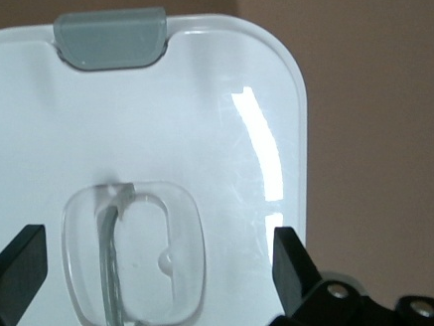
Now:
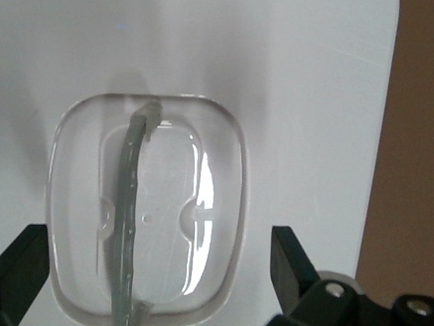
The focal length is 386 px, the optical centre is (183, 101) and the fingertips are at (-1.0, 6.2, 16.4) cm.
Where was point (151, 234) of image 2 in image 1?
[139, 274]
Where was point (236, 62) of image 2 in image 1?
[182, 153]
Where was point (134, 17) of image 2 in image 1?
[104, 132]
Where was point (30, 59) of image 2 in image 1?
[36, 169]
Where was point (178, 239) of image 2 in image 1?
[159, 276]
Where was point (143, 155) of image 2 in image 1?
[124, 221]
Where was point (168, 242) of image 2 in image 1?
[152, 278]
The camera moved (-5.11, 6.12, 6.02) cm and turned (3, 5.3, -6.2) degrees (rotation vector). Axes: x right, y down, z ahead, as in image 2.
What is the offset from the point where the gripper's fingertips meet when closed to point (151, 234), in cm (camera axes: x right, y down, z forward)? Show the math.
Same point in image 1: (139, 274)
Lens distortion: small
With the camera's turn undone = (139, 274) rotated by (-3, -5.3, 6.2) degrees = (80, 294)
Parallax in x = 80 − 151 = -71 px
Pixels from centre = 80 − 183 = -103 px
Depth = (focal length × move right − pixels from centre × move ahead) / parallax = (386 × (-5.11) − (-103) × 6.02) / (-71) = (-1972.46 − (-620.06)) / (-71) = -1352.4 / (-71) = 19.0 cm
Right of the camera = (x − centre x) × depth / focal length = (151 − 183) × 19.0 / 386 = -1.6 cm
Down from the camera = (y − centre y) × depth / focal length = (234 − 101) × 19.0 / 386 = 6.5 cm
Offset = (right, down, depth) − fingertips = (-1.6, 6.5, 19.0) − (-1.0, 6.2, 16.4) = (-0.6, 0.3, 2.6) cm
Between the fingers? no
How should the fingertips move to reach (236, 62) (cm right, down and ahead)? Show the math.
Same point in image 1: (182, 153)
Lens distortion: small
With the camera's turn undone = (182, 153) rotated by (-3, -5.3, 6.2) degrees = (139, 172)
Parallax in y = 172 − 62 = 110 px
Pixels from centre = 172 − 101 = 71 px
Depth = (focal length × move down − pixels from centre × move ahead) / parallax = (386 × 6.12 − 71 × 6.02) / 110 = (2362.32 − 427.42) / 110 = 1934.9 / 110 = 17.6 cm
Right of the camera = (x − centre x) × depth / focal length = (236 − 183) × 17.6 / 386 = 2.4 cm
Down from the camera = (y − centre y) × depth / focal length = (62 − 101) × 17.6 / 386 = -1.8 cm
Offset = (right, down, depth) − fingertips = (2.4, -1.8, 17.6) − (-1.0, 6.2, 16.4) = (3.4, -8.0, 1.2) cm
Between the fingers? no
